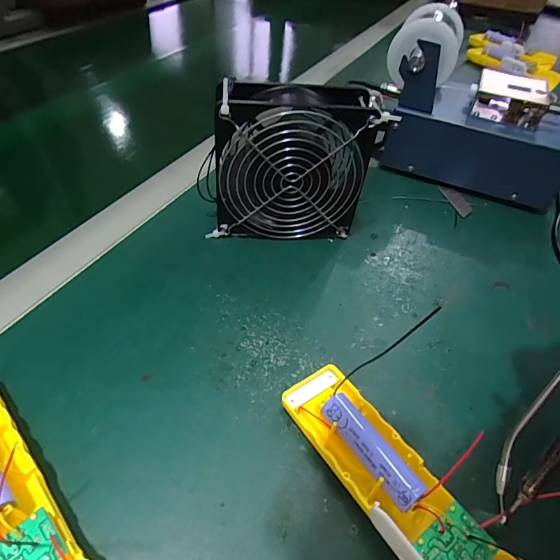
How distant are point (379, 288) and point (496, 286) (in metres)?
0.104

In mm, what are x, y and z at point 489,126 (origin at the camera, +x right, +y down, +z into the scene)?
(204, -150, 391)

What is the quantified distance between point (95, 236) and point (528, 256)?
39.1 cm

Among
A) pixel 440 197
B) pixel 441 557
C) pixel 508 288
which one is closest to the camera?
pixel 441 557

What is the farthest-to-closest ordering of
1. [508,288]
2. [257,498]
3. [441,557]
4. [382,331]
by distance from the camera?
[508,288] > [382,331] > [257,498] > [441,557]

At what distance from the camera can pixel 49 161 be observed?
0.751 metres

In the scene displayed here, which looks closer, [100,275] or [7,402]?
[7,402]

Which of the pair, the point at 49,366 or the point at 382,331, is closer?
the point at 49,366

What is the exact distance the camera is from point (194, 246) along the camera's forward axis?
1.151ft

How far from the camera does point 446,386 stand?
27.8 cm

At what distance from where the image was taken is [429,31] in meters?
0.366

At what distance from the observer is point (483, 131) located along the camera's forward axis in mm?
388

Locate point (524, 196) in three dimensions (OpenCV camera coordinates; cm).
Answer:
(25.1, -8.6, 41.0)

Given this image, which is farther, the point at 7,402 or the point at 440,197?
the point at 440,197

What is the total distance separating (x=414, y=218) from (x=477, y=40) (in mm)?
534

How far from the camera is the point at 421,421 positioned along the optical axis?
0.848 ft

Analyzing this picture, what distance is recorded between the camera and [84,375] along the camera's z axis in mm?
258

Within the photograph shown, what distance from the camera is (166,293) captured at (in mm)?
312

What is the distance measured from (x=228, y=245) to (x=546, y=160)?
310 millimetres

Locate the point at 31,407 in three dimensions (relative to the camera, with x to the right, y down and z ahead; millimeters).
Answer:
(-151, 78, 242)

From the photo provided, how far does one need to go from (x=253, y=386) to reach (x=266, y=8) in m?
1.168

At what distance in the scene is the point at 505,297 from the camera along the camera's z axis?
335mm

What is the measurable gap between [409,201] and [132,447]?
339mm
